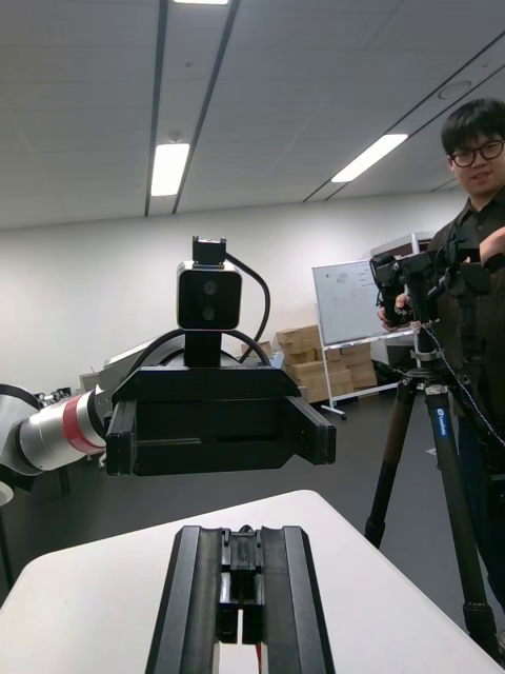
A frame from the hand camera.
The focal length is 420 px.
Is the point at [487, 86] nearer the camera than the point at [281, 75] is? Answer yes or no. no
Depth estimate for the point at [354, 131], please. 382cm
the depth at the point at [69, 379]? 469cm
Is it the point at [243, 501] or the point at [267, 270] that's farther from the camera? the point at [267, 270]
